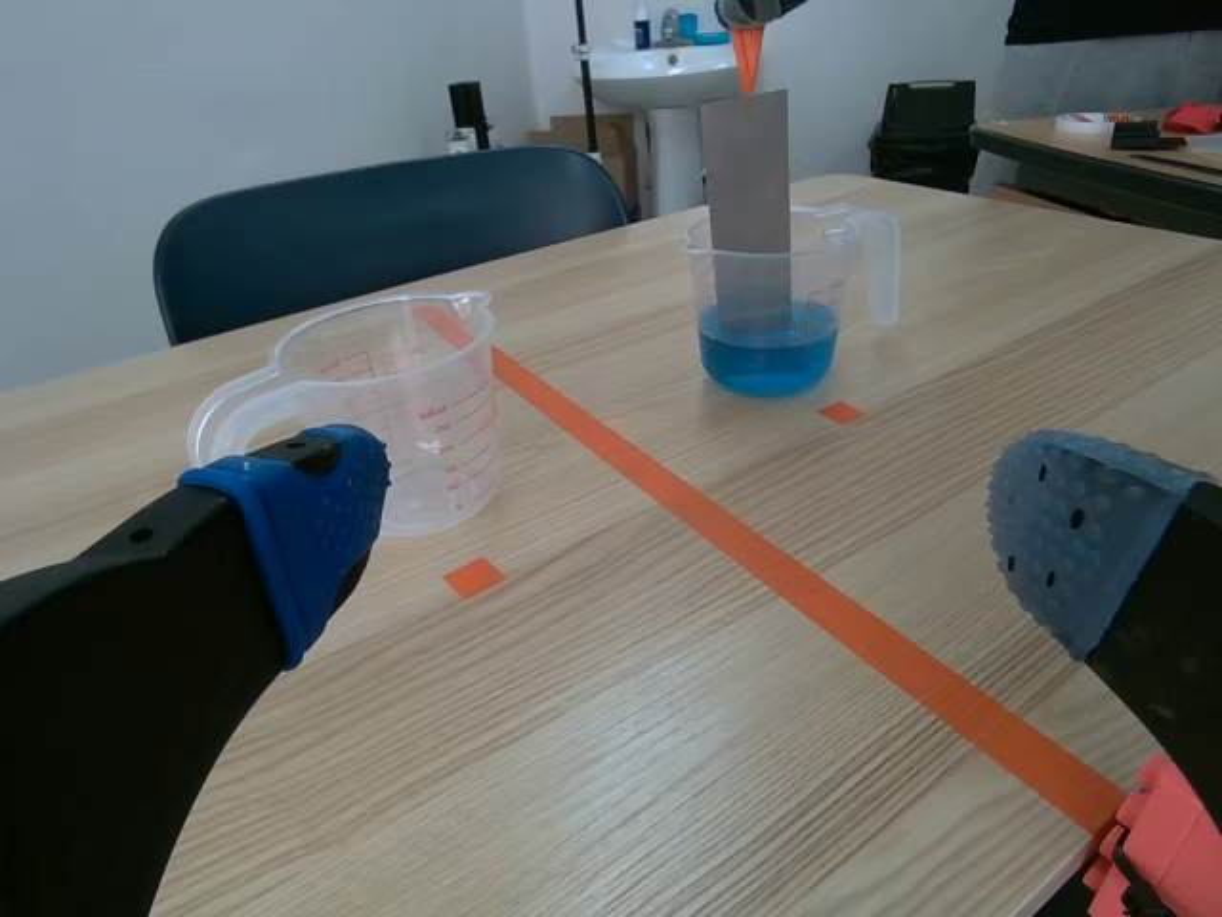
The blue solution at (774, 354) length, in centimeters? Just the number.
=> 7.5
Work out how far the blue solution at (774, 354) is from the camera's viewpoint. Answer in centimeters. Just the number.
=> 40.4
